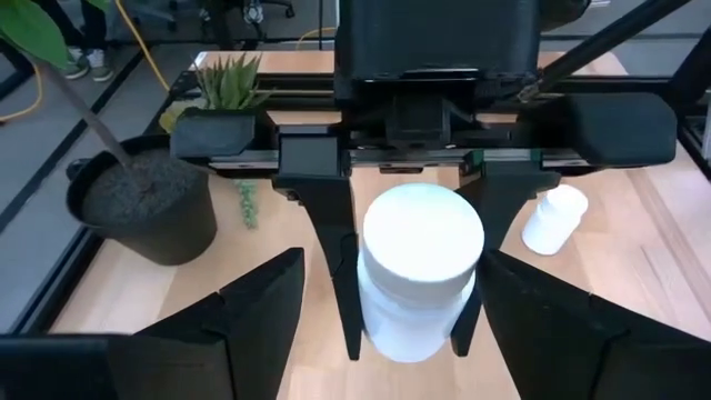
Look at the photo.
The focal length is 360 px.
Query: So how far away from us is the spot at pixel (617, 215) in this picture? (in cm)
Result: 39.2 cm.
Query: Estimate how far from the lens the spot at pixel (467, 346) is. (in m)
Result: 0.139 m.
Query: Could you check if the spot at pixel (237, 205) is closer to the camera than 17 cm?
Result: No.
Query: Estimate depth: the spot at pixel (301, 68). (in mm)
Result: 571 mm.
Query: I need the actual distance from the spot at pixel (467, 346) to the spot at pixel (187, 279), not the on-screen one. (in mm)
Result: 311 mm.
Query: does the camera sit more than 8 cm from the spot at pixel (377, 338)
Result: Yes.
